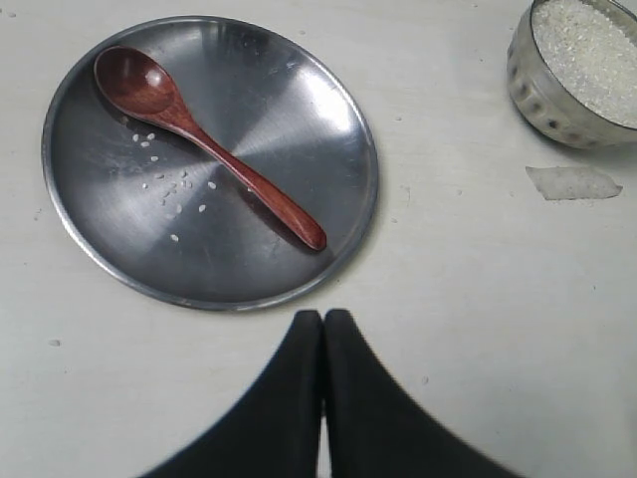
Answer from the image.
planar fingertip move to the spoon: 0.110 m to the left; 0.039 m up
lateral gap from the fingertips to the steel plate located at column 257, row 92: 0.042 m to the left
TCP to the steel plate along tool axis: 0.241 m
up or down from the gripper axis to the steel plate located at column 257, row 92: up
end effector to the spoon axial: 0.210 m
